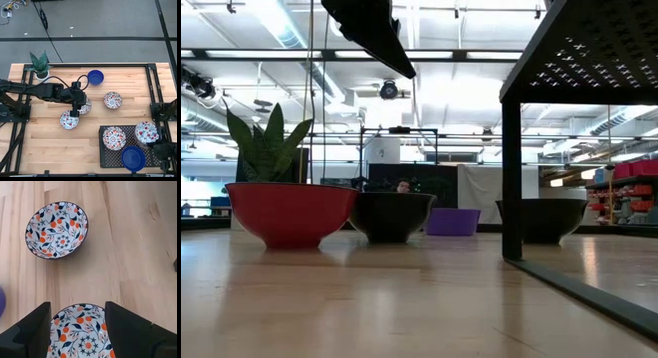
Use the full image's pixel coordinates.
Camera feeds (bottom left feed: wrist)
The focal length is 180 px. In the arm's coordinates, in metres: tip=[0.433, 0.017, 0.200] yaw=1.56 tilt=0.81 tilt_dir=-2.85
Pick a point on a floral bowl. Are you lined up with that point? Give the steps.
Floral bowl: at (82, 335)
Where the gripper would land if it went straight down: (107, 340)
Offset right in the image ≈ -0.040 m
Offset up in the image ≈ 0.007 m
Image right, in the arm's axes = (cos(yaw), sin(yaw)) = (cos(1.56), sin(1.56)) = (0.011, 1.000)
Image up, in the arm's axes = (-sin(yaw), cos(yaw)) = (-1.000, 0.011)
Move = offset right × image right + offset up × image up = -0.040 × (0.011, 1.000) + 0.007 × (-1.000, 0.011) = (-0.007, -0.040) m
New position = tip + move = (0.433, 0.017) + (-0.007, -0.040) = (0.426, -0.023) m
Length of the move = √((-0.007)² + (-0.040)²) = 0.041 m
Lined up (within 0.02 m)? 0.041 ≥ 0.02, so no
